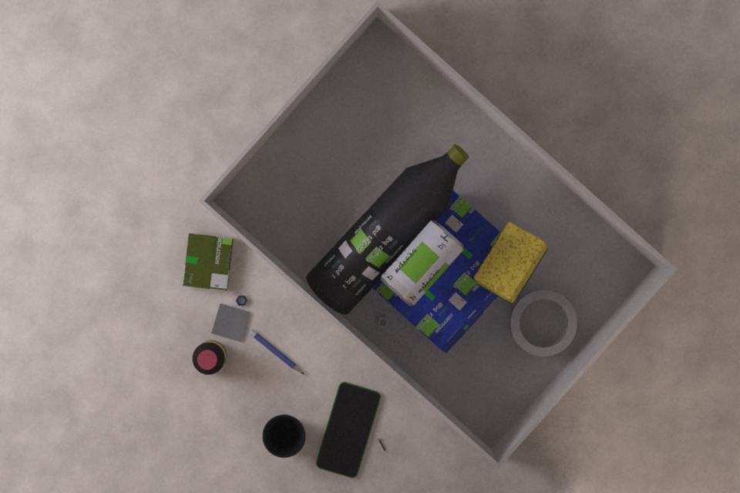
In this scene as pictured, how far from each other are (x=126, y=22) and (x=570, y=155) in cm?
72.9

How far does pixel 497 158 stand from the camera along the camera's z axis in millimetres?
4094

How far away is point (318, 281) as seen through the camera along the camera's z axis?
397.8 centimetres

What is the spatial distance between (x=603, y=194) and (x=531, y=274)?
0.694 ft

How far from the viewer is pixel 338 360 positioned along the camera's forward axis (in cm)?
410.3

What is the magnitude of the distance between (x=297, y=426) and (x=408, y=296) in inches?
13.18

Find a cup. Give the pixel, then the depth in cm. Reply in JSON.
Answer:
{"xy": [284, 436], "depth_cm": 410.1}

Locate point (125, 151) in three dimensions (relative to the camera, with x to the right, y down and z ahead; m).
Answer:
(-0.385, -0.150, 4.097)

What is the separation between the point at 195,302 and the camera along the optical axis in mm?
4101

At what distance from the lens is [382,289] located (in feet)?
13.219

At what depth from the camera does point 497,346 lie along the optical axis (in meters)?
4.100

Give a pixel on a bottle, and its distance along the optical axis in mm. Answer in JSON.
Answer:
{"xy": [385, 231], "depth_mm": 3933}

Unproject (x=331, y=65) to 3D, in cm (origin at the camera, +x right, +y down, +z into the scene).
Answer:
(-6.0, -28.0, 403.6)

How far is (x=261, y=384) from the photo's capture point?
4.103 meters

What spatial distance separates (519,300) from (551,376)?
140 millimetres

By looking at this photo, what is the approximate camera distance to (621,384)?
410.4 cm
